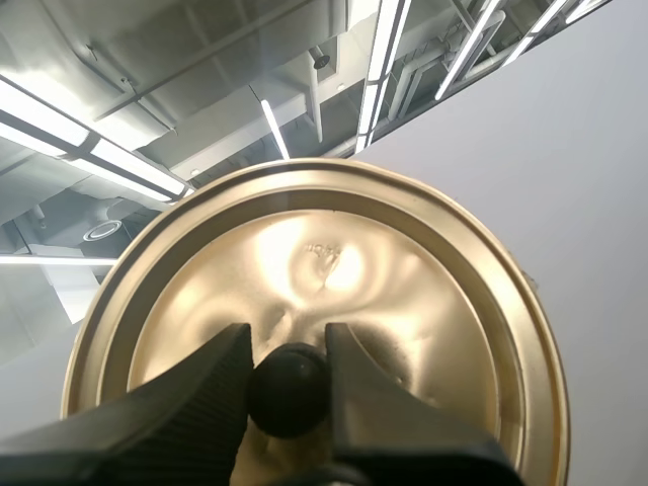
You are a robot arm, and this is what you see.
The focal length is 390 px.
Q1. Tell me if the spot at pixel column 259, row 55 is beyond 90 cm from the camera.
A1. yes

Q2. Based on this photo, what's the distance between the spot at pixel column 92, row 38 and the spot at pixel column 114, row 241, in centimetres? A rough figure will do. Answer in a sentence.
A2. As the crow flies, the spot at pixel column 92, row 38 to the spot at pixel column 114, row 241 is 200 cm.

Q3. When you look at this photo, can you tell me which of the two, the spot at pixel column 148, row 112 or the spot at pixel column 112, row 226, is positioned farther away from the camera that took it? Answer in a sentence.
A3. Of the spot at pixel column 148, row 112 and the spot at pixel column 112, row 226, the one sitting further away is the spot at pixel column 112, row 226.

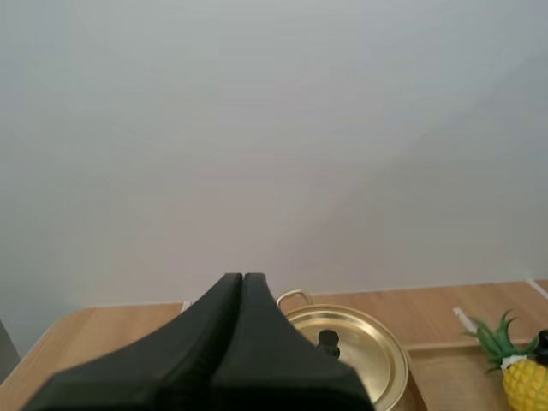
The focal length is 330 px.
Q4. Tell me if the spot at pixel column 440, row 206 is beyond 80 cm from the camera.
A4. no

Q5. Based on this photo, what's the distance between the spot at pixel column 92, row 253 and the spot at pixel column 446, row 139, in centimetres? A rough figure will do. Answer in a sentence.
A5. As the crow flies, the spot at pixel column 92, row 253 to the spot at pixel column 446, row 139 is 58 cm.

